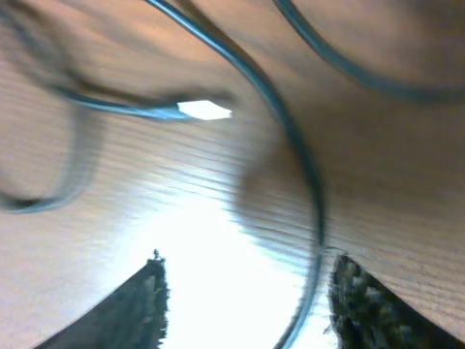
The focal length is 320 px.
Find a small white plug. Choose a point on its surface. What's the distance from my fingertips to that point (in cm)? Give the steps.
Where the fingertips would meet: pixel (242, 288), depth ≈ 9.5 cm
Small white plug: pixel (205, 111), depth ≈ 13.5 cm
Ahead = object depth - fingertip depth = 13.5 - 9.5 = 4.0 cm
Right of the fingertips ≈ -1.6 cm
Down from the fingertips ≈ -6.1 cm
Distance = sqrt(ahead^2 + right^2 + down^2) = sqrt(4.0^2 + (-1.6)^2 + (-6.1)^2) = 7.5 cm
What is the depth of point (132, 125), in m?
0.142
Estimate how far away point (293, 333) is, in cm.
13.6
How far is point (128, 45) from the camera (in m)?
0.139
